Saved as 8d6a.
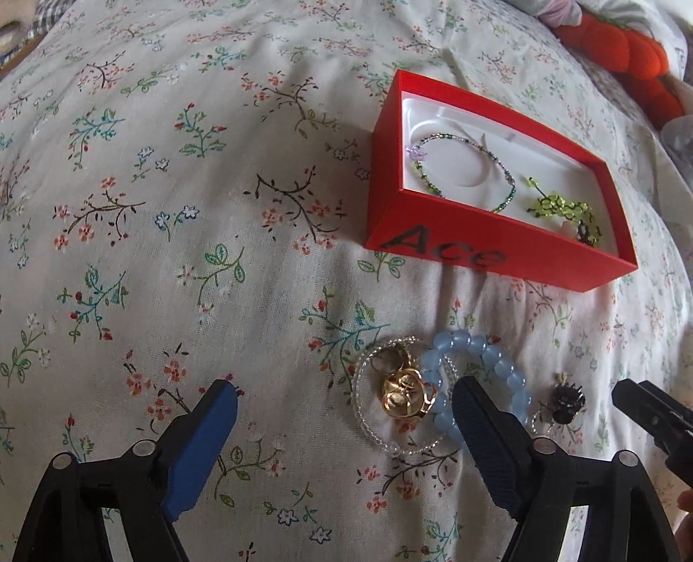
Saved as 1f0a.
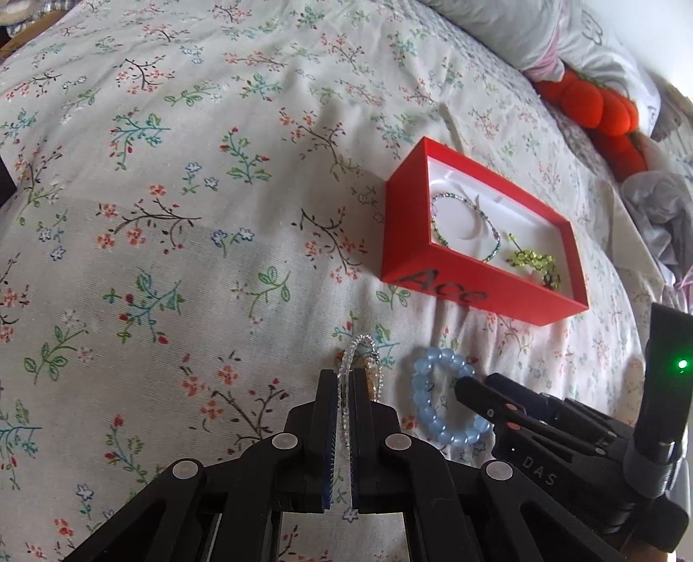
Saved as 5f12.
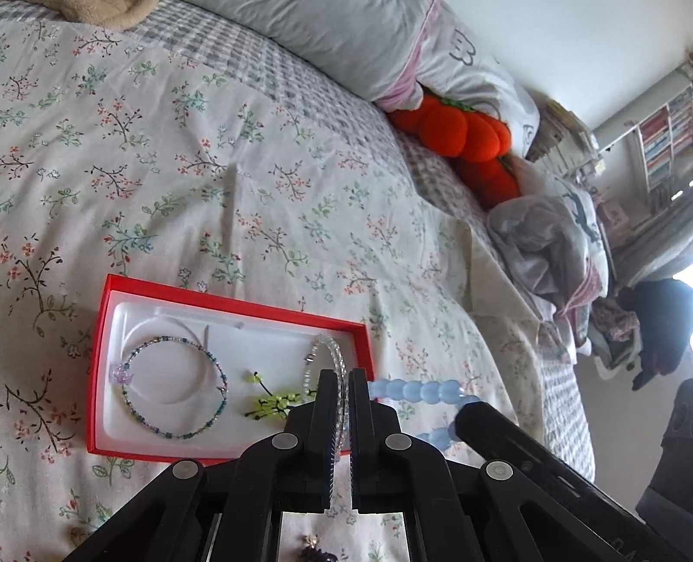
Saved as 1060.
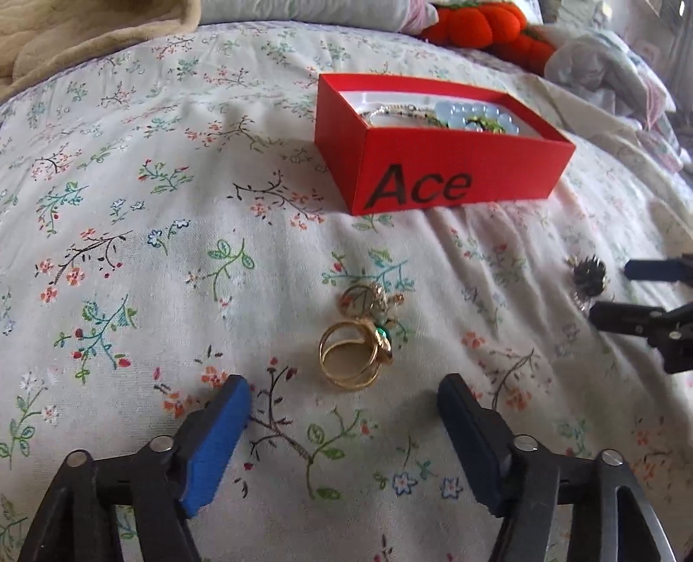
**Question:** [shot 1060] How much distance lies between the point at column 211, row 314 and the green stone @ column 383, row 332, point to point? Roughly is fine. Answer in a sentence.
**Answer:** The 3D distance between the point at column 211, row 314 and the green stone @ column 383, row 332 comes to 7 centimetres.

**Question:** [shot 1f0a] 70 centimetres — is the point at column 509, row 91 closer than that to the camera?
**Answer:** Yes

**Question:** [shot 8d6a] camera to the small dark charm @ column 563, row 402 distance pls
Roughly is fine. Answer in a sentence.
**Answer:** Measured from the camera, the small dark charm @ column 563, row 402 is 16 centimetres away.

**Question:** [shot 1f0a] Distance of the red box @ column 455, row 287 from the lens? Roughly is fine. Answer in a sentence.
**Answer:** The camera sees the red box @ column 455, row 287 at a depth of 21 centimetres.

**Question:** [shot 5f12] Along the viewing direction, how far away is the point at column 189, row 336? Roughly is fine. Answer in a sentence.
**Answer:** The z-distance from the camera to the point at column 189, row 336 is 17 centimetres.

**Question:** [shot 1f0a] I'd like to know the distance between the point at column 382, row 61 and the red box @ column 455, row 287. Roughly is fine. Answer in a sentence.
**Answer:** The straight-line distance between the point at column 382, row 61 and the red box @ column 455, row 287 is 32 centimetres.

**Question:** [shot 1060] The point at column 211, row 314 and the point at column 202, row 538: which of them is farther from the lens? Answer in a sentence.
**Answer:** Between the point at column 211, row 314 and the point at column 202, row 538, the more distant from the lens is the point at column 211, row 314.

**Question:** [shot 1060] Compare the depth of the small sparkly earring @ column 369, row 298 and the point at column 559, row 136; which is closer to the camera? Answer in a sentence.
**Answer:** The small sparkly earring @ column 369, row 298 and the point at column 559, row 136 differ in depth, and the closer of them is the small sparkly earring @ column 369, row 298.

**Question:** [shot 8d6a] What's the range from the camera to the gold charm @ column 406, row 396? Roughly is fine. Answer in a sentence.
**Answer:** The camera is separated from the gold charm @ column 406, row 396 by 15 centimetres.

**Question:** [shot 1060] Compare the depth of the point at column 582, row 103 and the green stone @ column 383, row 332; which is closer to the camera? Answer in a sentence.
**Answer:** Out of the point at column 582, row 103 and the green stone @ column 383, row 332, closest to the camera is the green stone @ column 383, row 332.

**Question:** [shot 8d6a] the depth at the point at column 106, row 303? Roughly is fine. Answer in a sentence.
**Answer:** The range from the camera to the point at column 106, row 303 is 12 centimetres.

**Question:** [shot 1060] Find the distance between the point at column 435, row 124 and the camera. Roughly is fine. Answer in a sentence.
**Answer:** From where the picture was taken, the point at column 435, row 124 is about 19 centimetres away.

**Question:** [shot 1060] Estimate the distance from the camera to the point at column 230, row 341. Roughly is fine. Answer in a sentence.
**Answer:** The point at column 230, row 341 lies at roughly 12 centimetres from the camera.

